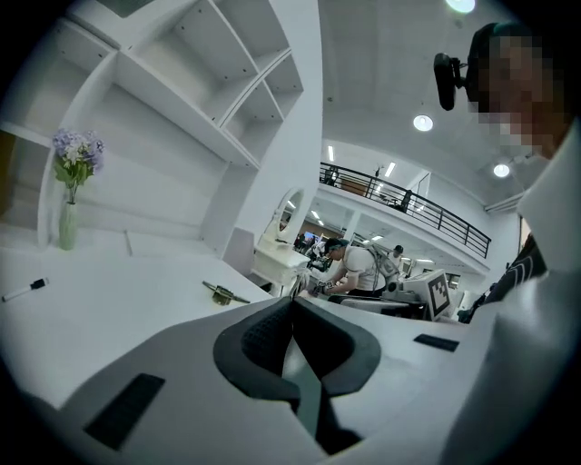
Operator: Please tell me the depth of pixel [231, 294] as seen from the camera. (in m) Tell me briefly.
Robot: It's roughly 0.39 meters from the lens.
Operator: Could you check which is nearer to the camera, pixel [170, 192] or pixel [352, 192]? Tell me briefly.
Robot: That would be pixel [170, 192].
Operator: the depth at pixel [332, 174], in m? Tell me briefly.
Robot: It's about 4.54 meters away.
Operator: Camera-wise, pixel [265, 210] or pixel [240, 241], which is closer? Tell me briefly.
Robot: The nearer one is pixel [240, 241].
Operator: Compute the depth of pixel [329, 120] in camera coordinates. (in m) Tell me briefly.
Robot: That's 3.77 meters.
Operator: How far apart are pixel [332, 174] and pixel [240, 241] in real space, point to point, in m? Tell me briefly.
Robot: ~4.45 meters
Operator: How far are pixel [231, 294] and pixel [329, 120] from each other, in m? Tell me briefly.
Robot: Approximately 5.41 meters.
